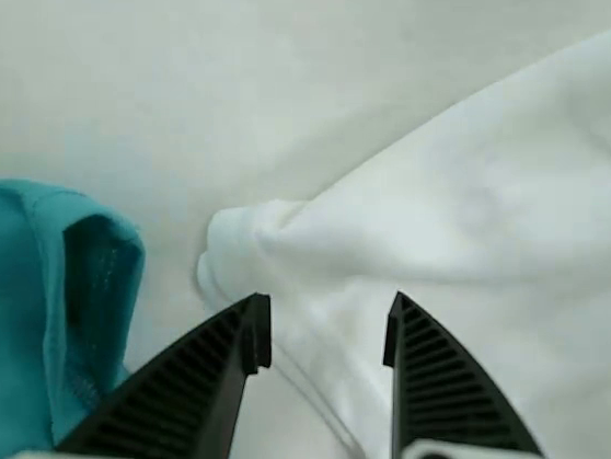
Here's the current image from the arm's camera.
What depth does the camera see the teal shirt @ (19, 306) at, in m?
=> Approx. 0.137 m.
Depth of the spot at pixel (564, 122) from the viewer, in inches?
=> Approx. 5.3 in.
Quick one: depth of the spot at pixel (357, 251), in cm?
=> Approx. 14.7 cm.
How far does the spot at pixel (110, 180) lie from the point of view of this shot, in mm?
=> Approx. 135 mm.
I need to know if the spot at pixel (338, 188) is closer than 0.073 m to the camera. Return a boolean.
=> False
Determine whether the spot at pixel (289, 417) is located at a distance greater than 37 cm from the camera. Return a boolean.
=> False
